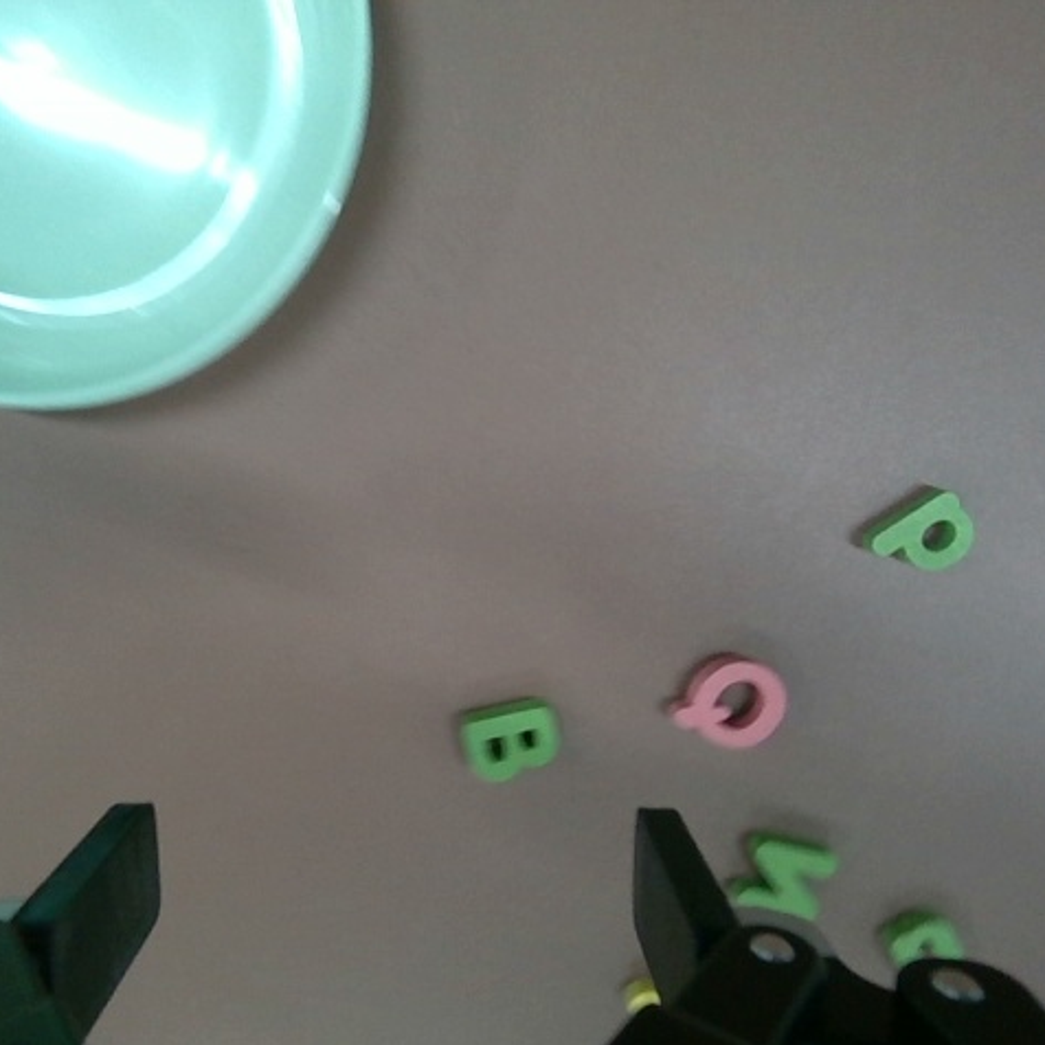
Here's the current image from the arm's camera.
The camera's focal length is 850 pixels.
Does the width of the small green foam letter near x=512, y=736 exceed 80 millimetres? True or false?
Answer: False.
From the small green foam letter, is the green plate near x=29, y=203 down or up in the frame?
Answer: Up.
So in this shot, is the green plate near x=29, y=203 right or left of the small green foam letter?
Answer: Left.
